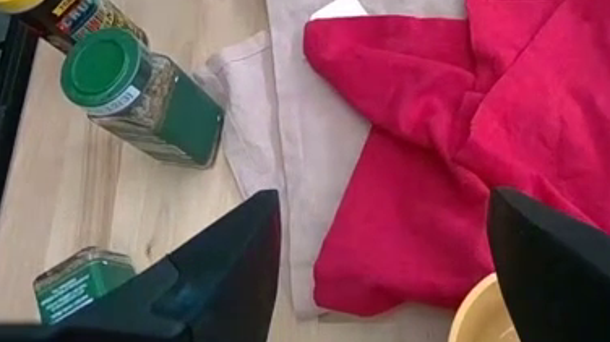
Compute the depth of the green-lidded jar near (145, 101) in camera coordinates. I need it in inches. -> Close to 10.7 inches.
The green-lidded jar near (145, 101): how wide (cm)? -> I'd put it at 5.0 centimetres.
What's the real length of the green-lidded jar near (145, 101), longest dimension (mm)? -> Maybe 107 millimetres.
